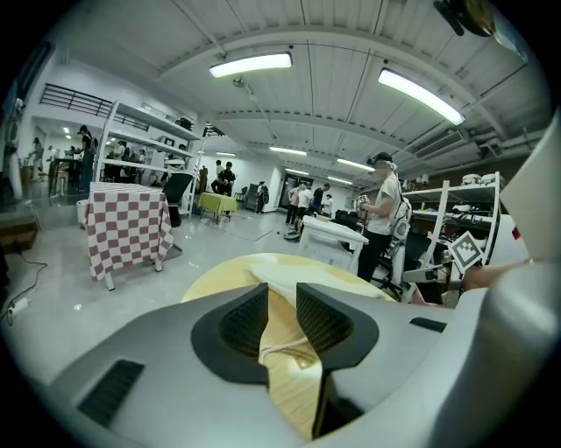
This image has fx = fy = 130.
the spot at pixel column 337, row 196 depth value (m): 5.0
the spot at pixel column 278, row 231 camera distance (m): 3.8
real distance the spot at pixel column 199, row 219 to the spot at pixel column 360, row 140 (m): 4.7
